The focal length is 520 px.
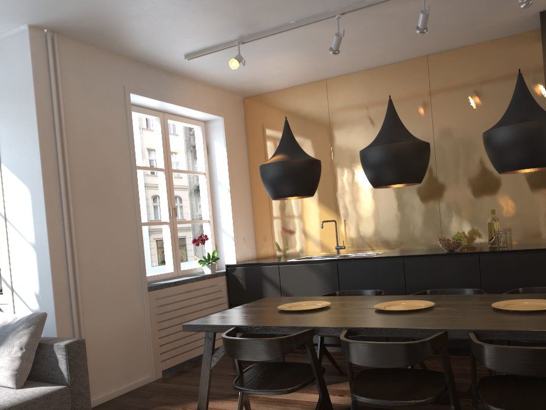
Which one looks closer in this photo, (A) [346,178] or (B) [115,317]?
(B) [115,317]

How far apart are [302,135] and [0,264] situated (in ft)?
10.9

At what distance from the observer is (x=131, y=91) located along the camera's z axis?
14.9 feet

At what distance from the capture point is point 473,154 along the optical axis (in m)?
4.98

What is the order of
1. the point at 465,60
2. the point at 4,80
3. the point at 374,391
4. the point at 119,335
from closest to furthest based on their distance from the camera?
the point at 374,391
the point at 4,80
the point at 119,335
the point at 465,60

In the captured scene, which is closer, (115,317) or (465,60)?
(115,317)

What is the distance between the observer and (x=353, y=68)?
17.8ft

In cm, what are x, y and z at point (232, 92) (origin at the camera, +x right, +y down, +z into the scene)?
(-45, -126, 592)

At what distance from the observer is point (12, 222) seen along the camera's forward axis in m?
3.83

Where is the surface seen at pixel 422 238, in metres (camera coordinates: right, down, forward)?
(1.50, 0.34, 5.20)

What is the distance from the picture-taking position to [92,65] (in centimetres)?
420

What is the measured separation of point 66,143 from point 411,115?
326 centimetres

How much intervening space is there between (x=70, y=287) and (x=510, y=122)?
307 cm

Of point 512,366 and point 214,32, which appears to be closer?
point 512,366

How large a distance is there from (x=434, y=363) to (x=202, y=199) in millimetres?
24500

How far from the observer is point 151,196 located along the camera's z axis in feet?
162

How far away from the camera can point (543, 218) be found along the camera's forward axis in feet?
15.4

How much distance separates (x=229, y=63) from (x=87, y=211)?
1.60m

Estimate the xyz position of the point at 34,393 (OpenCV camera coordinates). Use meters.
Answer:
(-1.34, 1.06, 2.83)

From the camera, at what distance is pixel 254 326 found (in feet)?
9.59

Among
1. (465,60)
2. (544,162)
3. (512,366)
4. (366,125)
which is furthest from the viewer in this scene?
(366,125)

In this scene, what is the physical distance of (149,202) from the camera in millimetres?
49092

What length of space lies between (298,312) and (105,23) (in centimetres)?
247
